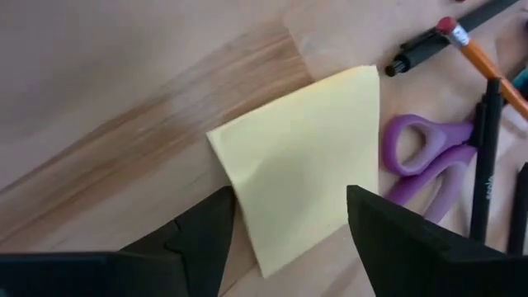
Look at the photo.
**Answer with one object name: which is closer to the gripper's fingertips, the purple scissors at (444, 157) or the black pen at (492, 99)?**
The purple scissors.

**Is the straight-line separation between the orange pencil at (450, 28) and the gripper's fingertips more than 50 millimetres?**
Yep.

